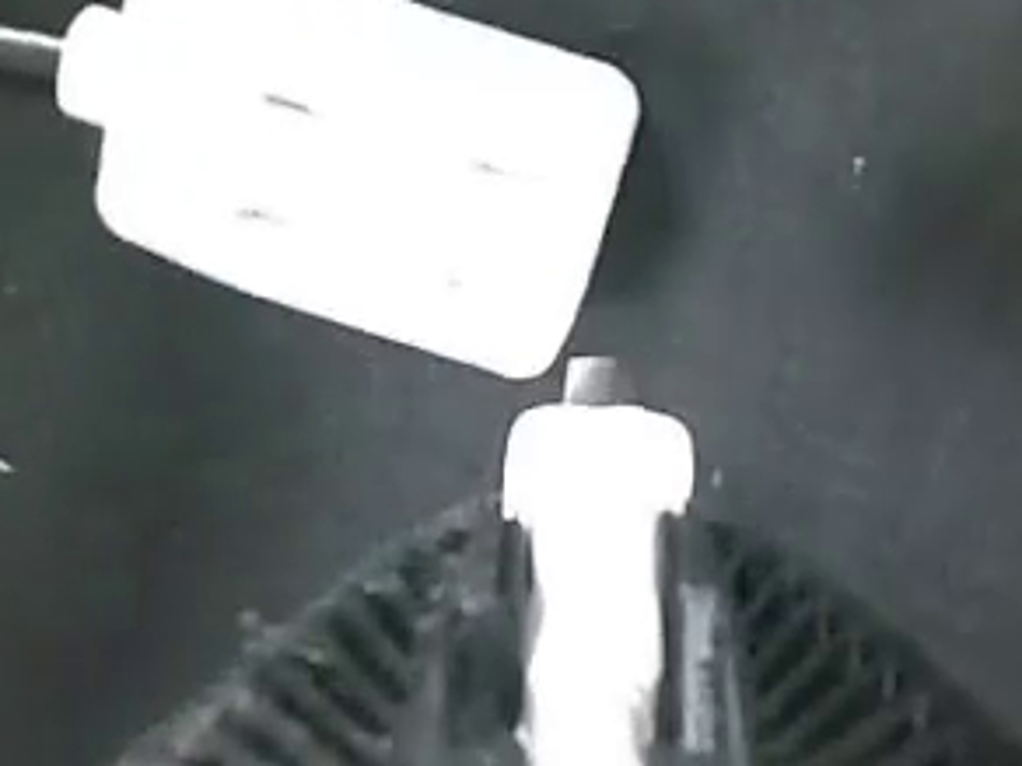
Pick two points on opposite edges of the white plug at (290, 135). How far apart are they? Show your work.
Real size ≈ 5.8 cm
Edge pixels: (60, 63), (601, 234)
Size in pixels = sqrt((601 - 60)^2 + (234 - 63)^2) = 567 px
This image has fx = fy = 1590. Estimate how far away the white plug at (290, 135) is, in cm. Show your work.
Distance = focal length * real size / size in pixels = 1590 * 5.8 / 567 = 16.3 cm
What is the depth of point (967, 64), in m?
0.164
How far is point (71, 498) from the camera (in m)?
0.190
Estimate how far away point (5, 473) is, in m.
0.190
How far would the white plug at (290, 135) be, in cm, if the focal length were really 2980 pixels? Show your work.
Distance = focal length * real size / size in pixels = 2980 * 5.8 / 567 = 30.5 cm
